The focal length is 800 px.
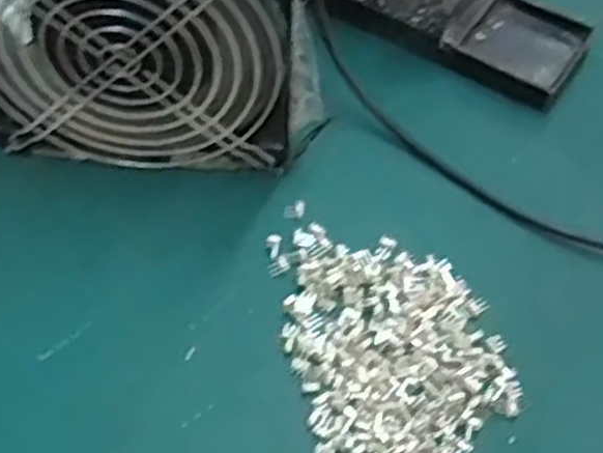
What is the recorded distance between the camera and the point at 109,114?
15.09 inches

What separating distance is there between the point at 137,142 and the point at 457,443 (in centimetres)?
20.8

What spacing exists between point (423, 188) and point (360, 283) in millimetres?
72

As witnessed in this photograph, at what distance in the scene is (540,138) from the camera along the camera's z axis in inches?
17.07

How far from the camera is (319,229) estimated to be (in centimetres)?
39.2

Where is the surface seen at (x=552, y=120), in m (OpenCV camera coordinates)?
(0.139, -0.058, 0.442)

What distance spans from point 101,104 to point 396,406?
7.59 inches

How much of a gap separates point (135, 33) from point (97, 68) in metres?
0.028

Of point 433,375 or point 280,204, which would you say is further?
point 280,204

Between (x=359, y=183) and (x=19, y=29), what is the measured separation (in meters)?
0.175

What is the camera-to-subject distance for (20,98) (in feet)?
1.235

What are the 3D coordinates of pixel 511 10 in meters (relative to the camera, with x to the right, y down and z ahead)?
(0.127, -0.130, 0.487)

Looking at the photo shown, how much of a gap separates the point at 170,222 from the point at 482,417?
17.7cm

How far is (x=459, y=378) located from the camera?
34.1 centimetres

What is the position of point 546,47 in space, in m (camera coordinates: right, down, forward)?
(0.143, -0.104, 0.466)

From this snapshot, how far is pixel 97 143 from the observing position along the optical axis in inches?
15.77

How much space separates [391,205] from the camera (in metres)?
0.409

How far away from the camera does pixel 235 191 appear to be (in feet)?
1.340

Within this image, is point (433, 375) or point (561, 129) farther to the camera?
point (561, 129)

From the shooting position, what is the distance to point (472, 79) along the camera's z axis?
1.486ft
